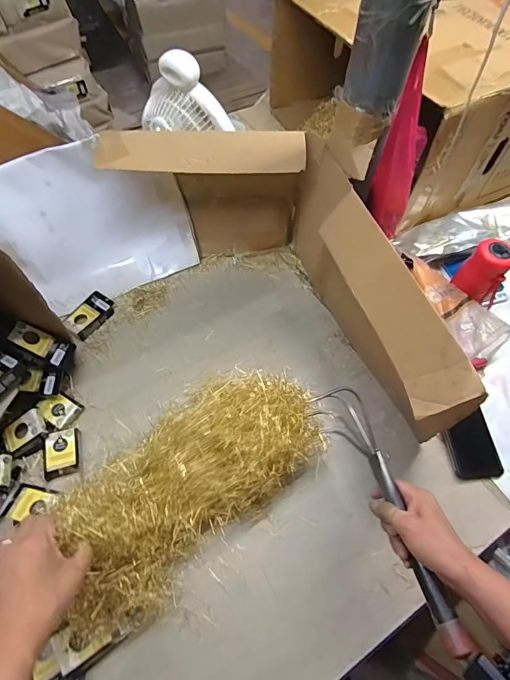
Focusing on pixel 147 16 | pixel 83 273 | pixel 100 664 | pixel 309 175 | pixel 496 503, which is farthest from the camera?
pixel 147 16

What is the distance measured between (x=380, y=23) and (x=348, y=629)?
803mm

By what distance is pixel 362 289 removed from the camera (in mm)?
572

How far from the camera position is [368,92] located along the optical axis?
1.780ft

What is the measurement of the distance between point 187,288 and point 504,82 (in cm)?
70.8

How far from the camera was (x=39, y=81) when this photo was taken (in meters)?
1.60

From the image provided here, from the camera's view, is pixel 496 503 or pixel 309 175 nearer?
pixel 496 503

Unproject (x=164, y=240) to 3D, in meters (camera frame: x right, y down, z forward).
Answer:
(-0.197, -0.216, 0.833)

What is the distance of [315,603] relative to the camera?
0.55m

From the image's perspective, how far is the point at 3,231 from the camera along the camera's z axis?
2.458ft

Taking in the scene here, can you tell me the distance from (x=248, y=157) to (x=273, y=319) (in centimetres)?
30.6

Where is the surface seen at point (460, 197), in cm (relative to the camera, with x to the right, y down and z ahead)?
(49.2, -34.0, 91.2)

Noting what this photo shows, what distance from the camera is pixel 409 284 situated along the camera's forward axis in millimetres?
517

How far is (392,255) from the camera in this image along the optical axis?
53.4cm

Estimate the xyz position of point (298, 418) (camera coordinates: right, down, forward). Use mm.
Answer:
(62, 113, 548)

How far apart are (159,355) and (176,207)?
0.32 meters

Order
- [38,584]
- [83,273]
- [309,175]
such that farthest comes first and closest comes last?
[83,273] > [309,175] > [38,584]

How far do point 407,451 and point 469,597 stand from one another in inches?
11.15

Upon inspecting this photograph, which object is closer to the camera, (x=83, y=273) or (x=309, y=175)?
(x=309, y=175)

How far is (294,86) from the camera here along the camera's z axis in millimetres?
1117

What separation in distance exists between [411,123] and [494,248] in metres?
0.26

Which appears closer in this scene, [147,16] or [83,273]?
[83,273]

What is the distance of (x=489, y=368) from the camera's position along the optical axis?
0.73 meters
